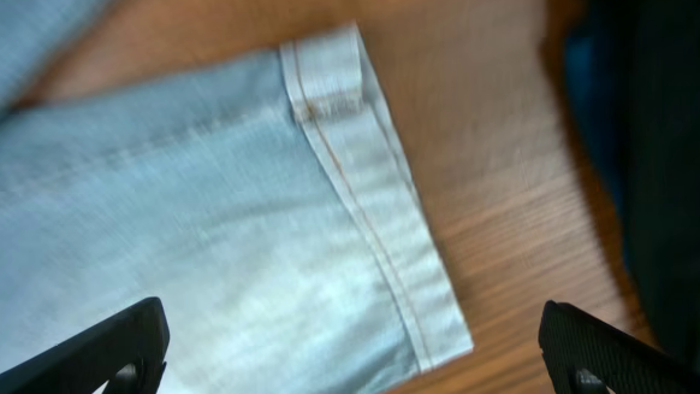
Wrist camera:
Query: Teleop check — nudging the hand 200 millimeters forward, would it still be short of the black garment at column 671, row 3?
Result: No
Query: Does reaching the black garment mean moving the hand left or right?
Result: Going by the photo, right.
Query: How far vertically does the black garment sit from the gripper's forward line, in the gripper's own frame?
Result: You need 70 millimeters up.
